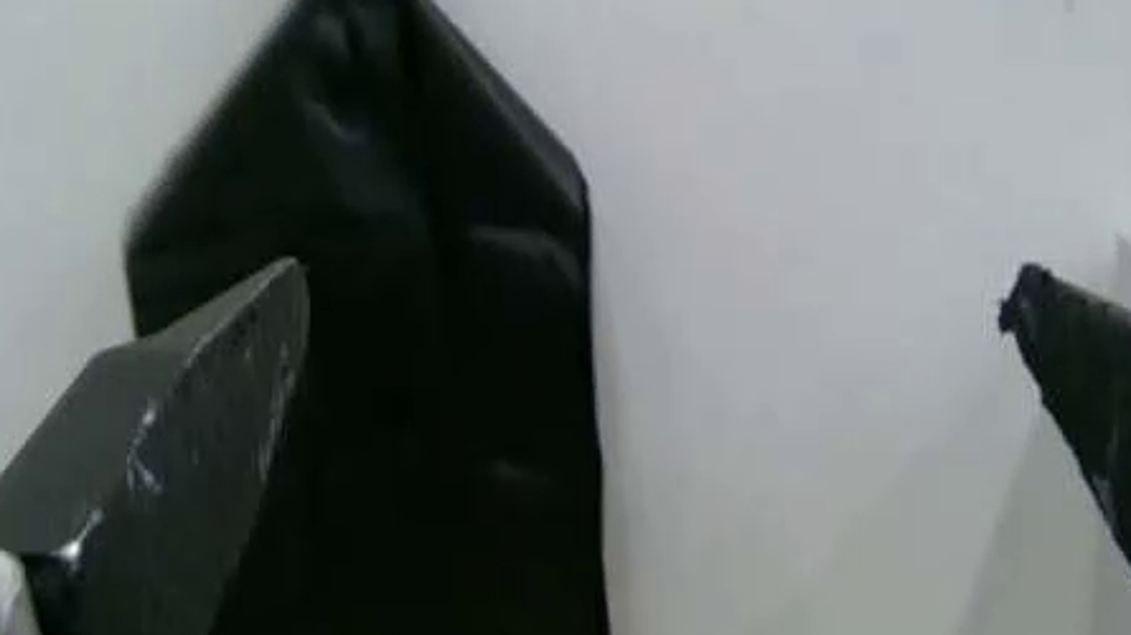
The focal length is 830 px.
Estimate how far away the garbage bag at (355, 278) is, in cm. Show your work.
Physical size ~ 28.0 cm
Opposite edges: (131, 290), (588, 267)
Size in the image = sqrt((588 - 131)**2 + (290 - 267)**2) = 458 px
Depth = focal length * physical size / size in the image = 830 * 28.0 / 458 = 50.7 cm
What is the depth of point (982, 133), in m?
0.492
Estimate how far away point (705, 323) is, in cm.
52.0
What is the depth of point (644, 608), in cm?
54.8
